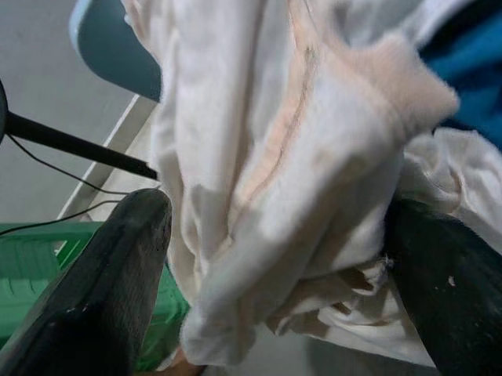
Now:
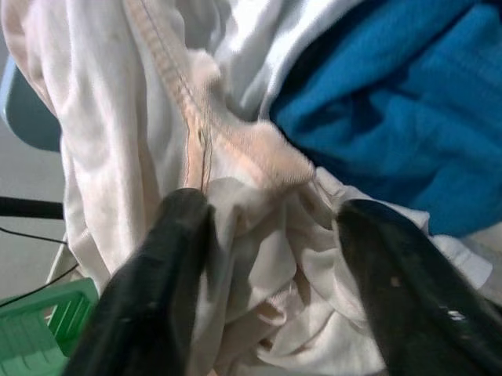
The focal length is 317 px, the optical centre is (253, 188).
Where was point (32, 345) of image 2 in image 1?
[40, 272]
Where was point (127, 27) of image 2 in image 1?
out of view
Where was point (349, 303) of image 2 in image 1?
hidden
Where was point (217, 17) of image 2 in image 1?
out of view
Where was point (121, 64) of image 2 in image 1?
out of view
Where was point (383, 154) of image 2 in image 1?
out of view
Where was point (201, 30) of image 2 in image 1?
out of view
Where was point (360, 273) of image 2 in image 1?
on the gripper
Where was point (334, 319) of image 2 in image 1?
hidden
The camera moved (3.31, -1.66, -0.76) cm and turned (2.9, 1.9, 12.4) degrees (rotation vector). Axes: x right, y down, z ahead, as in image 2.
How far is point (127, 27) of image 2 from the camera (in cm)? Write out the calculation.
Same point in image 1: out of view, so can't triangulate
Estimated depth: about 11.2 cm
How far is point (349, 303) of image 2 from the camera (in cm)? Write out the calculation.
Same point in image 1: hidden, so can't triangulate
Estimated depth: about 10.7 cm
